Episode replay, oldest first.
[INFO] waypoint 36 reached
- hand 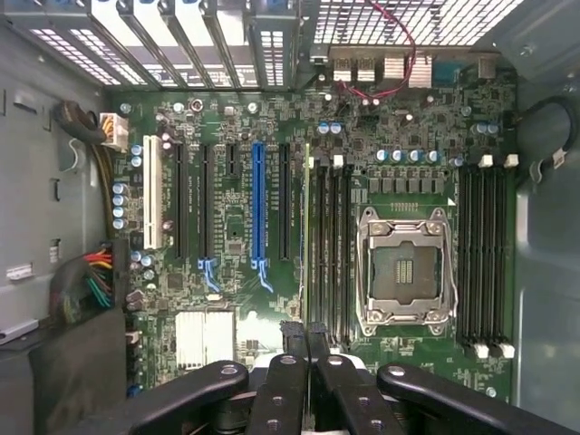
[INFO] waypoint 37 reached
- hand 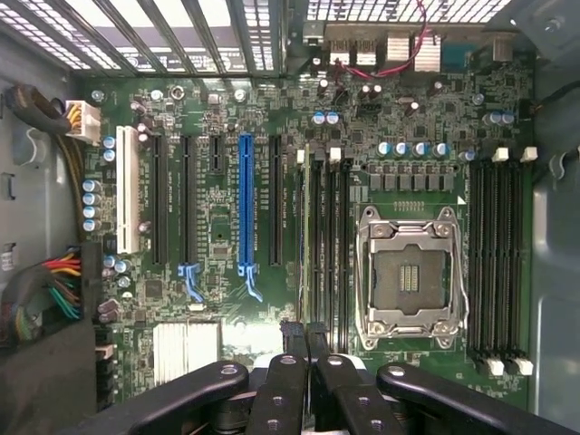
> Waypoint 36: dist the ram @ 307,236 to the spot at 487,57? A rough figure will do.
That's roughly 19 centimeters.
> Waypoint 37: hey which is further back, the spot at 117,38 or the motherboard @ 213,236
The farther one is the motherboard @ 213,236.
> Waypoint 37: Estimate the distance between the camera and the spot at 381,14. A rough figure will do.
About 21 centimeters.
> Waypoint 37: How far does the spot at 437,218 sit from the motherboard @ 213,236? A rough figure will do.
Around 16 centimeters.
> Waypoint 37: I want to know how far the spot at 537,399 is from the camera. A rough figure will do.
25 centimeters from the camera.
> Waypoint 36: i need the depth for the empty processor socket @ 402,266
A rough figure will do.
Its depth is about 28 centimeters.
